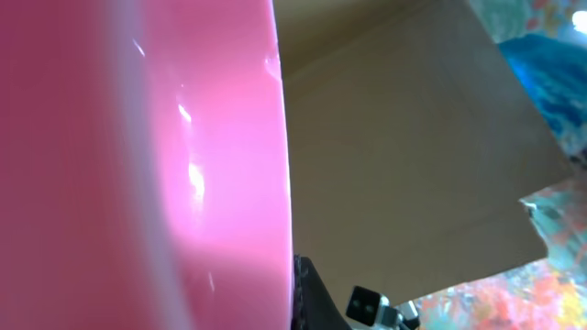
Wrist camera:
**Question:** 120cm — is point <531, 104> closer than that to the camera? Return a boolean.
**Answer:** True

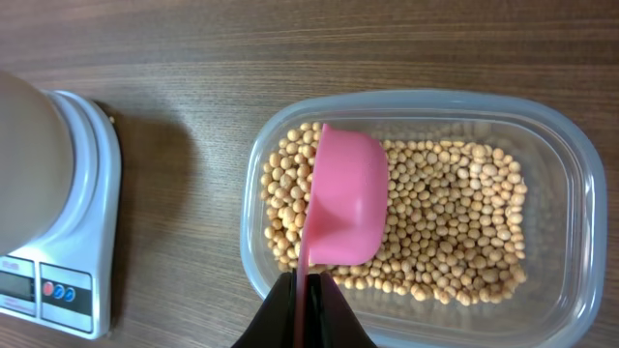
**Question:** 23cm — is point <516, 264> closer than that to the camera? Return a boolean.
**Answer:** True

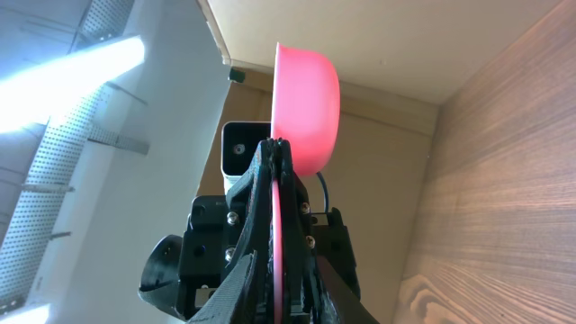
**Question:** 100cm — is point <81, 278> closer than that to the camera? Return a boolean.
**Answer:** False

